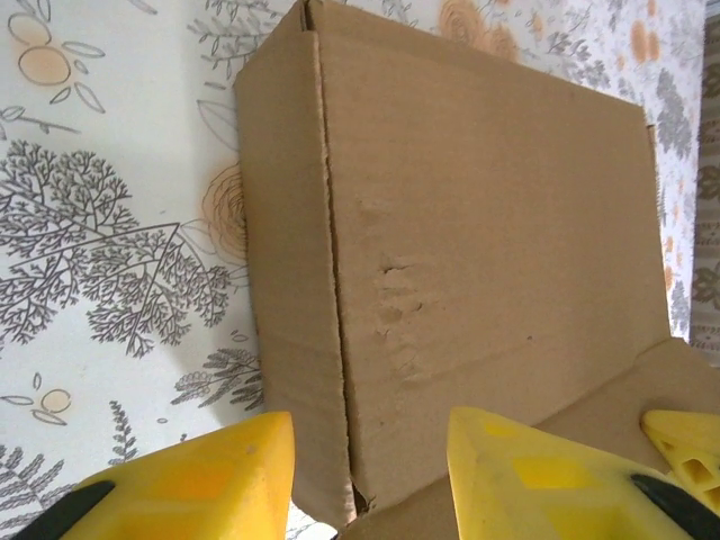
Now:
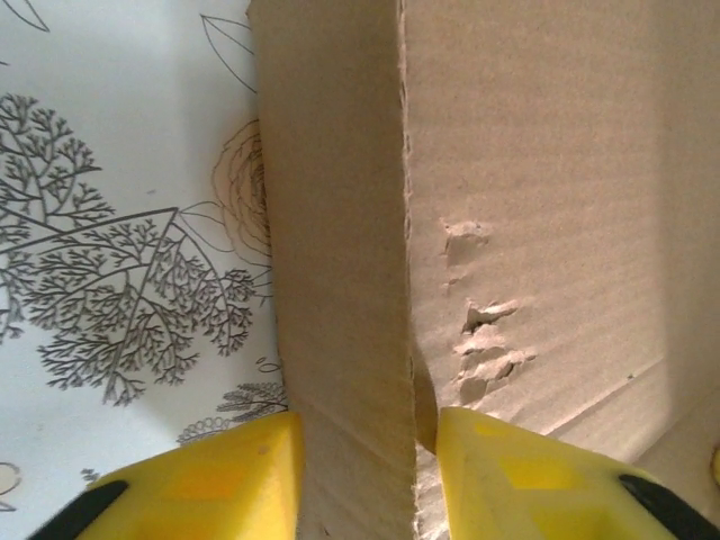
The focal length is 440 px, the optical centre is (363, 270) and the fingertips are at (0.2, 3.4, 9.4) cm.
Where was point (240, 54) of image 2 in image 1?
[227, 129]
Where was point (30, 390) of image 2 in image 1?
[80, 341]
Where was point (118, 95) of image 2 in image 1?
[144, 150]
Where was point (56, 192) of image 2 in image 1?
[103, 211]
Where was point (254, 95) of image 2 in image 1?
[233, 152]
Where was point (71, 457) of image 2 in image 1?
[103, 391]
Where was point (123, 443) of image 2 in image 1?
[138, 385]
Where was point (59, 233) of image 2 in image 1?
[103, 237]
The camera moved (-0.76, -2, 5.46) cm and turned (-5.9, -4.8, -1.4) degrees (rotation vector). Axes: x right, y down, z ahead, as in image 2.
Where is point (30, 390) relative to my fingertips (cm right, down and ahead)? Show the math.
In image 1: (80, 341)
Lens distortion: small
With the camera's turn undone = (80, 341) rotated by (5.9, 4.8, 1.4) degrees = (131, 287)
Shift in y = 287 − 390 = -103 px
Pixels from centre = 287 − 270 = 17 px
Depth = (focal length × move down − pixels from centre × move ahead) / shift = (440 × (-2) − 17 × 5.46) / (-103) = (-880 − 92.82) / (-103) = -972.82 / (-103) = 9.4 cm
Right of the camera = (x − centre x) × depth / focal length = (30 − 363) × 9.4 / 440 = -7.1 cm
Down from the camera = (y − centre y) × depth / focal length = (390 − 270) × 9.4 / 440 = 2.6 cm
From the fingertips = (right, down, depth) − fingertips = (-7.1, 2.6, 9.4) − (0.2, 3.4, 9.4) = (-7.3, -0.8, 0.0) cm
Between the fingers? no
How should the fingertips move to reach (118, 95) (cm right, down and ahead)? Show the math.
In image 1: (144, 150)
Lens distortion: small
With the camera's turn undone = (144, 150) rotated by (5.9, 4.8, 1.4) degrees = (185, 100)
Shift in x = 185 − 118 = 67 px
Pixels from centre = 185 − 363 = -178 px
Depth = (focal length × move right − pixels from centre × move ahead) / shift = (440 × (-0.76) − (-178) × 5.46) / 67 = (-334.4 − (-971.88)) / 67 = 637.48 / 67 = 9.5 cm
Right of the camera ≈ -5.4 cm
Down from the camera ≈ -3.9 cm
From the fingertips = (right, down, depth) − fingertips = (-5.4, -3.9, 9.5) − (0.2, 3.4, 9.4) = (-5.6, -7.3, 0.1) cm
Between the fingers? no
